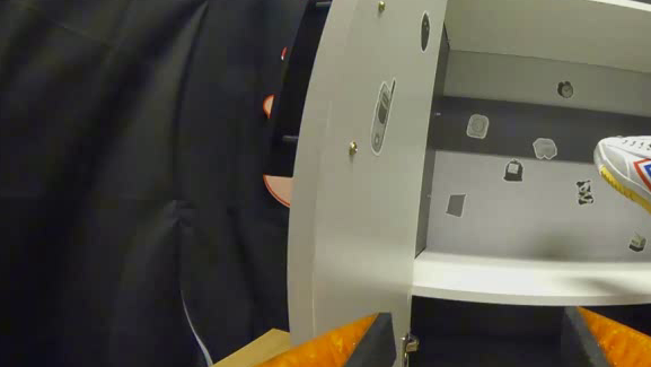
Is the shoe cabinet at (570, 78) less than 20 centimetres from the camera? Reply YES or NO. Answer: NO
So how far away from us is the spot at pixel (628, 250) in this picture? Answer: Around 47.9 centimetres.
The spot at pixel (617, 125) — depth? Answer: I'd estimate 49.5 centimetres.
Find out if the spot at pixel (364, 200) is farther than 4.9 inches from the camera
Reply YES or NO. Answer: YES
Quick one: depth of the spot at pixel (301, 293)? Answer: Roughly 17.5 centimetres from the viewpoint.
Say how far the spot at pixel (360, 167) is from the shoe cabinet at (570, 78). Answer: roughly 56.9 centimetres
